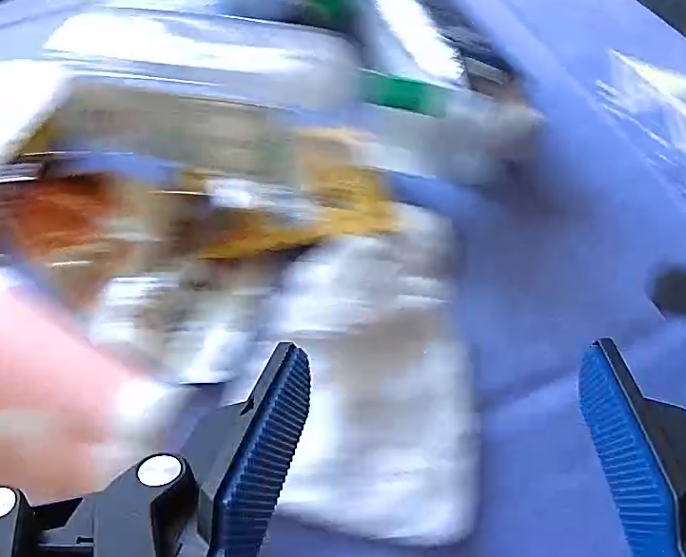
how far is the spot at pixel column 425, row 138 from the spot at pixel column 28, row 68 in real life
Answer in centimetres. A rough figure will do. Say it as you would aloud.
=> twenty-three centimetres
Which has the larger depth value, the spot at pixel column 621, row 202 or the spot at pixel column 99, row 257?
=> the spot at pixel column 621, row 202
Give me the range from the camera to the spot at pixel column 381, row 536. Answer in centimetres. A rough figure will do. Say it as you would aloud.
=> eighteen centimetres
